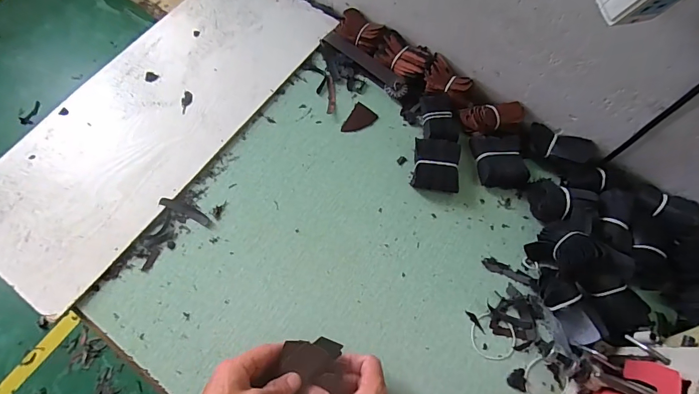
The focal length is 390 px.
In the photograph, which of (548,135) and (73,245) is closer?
(73,245)

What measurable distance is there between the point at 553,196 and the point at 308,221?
0.313 metres

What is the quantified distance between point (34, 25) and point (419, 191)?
1727 millimetres

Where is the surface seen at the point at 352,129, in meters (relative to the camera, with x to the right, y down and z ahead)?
(0.004, -0.097, 0.558)

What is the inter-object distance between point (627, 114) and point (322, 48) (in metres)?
0.412

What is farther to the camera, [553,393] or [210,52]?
[210,52]

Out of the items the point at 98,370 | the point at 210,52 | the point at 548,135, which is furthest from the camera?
the point at 98,370

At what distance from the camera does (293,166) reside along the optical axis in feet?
1.748

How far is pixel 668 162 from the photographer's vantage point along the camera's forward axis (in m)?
0.474

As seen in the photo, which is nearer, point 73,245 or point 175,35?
point 73,245

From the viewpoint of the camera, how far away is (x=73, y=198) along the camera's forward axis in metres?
0.497

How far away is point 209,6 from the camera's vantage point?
0.617 metres

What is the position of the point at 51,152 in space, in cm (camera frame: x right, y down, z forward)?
(-39.8, -5.9, 52.4)

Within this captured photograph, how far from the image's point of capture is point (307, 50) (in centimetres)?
59.7

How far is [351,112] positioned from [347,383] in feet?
1.156

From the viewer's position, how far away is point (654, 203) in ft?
1.613

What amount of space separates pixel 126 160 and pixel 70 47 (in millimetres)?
1339

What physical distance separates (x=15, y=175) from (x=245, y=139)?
29.5 centimetres

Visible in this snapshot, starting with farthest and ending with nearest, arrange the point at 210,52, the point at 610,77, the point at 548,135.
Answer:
1. the point at 210,52
2. the point at 548,135
3. the point at 610,77

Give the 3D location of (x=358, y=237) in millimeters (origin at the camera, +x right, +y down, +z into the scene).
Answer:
(11, 52, 500)

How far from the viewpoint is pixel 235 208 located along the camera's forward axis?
509 millimetres

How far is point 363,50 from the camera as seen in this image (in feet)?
1.916

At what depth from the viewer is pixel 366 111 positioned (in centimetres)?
56.7
